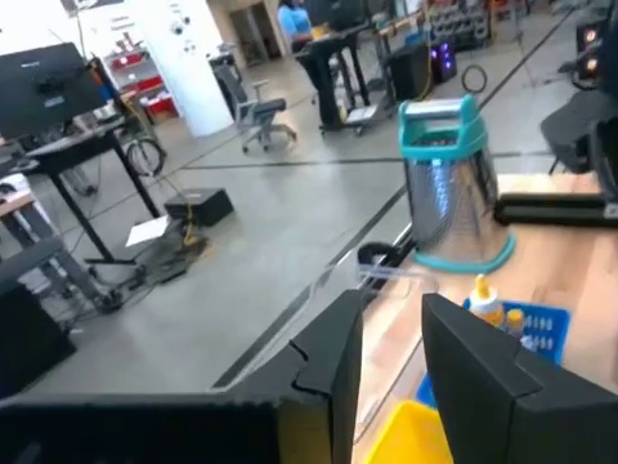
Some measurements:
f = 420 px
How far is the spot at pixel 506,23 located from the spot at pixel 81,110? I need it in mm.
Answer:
5194
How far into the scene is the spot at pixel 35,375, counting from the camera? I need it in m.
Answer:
2.367
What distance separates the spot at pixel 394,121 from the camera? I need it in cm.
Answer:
419.6
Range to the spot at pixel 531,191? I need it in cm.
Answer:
70.4
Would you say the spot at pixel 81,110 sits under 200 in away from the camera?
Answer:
Yes
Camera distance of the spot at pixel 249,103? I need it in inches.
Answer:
191.8
